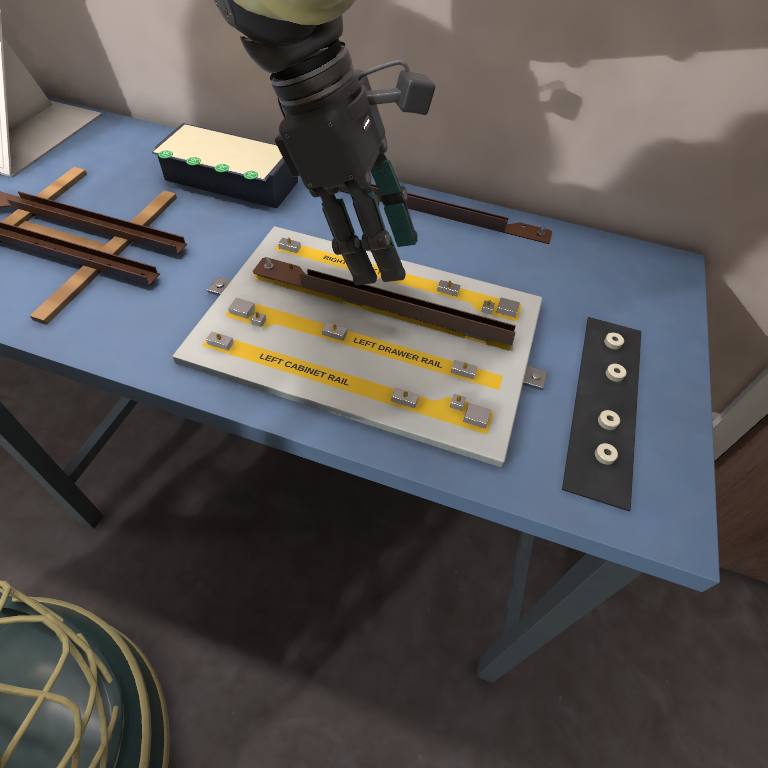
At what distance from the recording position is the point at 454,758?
101.0cm

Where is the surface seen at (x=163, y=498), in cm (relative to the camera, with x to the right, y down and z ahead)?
(-53.9, 28.0, 129.6)

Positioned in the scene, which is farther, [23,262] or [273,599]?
[273,599]

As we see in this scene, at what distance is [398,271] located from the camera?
1.621 ft

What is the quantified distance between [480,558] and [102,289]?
99.2cm

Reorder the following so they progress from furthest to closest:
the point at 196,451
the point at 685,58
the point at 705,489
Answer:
the point at 196,451
the point at 685,58
the point at 705,489

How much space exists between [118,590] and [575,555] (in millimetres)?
1043

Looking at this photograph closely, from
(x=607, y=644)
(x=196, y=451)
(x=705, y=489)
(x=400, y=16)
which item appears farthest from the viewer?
(x=196, y=451)

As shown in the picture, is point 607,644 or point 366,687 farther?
point 607,644

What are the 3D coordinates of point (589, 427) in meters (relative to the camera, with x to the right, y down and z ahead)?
(0.199, 0.042, 0.515)

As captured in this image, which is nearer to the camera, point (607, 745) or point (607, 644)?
point (607, 745)

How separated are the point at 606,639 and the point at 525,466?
2.928ft

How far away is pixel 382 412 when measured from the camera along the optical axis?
0.502 meters

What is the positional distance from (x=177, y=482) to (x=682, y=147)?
1230 millimetres

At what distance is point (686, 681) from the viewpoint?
1.111 metres

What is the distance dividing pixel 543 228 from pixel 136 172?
1.843 ft

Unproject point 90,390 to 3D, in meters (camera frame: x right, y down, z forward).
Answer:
(-0.817, 0.018, 1.477)

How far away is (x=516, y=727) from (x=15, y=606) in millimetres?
953

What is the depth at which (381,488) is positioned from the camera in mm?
1342

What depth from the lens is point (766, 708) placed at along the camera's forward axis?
1.088 m

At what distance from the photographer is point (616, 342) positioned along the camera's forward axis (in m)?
0.574

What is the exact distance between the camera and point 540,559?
1.253 m

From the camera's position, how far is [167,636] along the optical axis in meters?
1.112
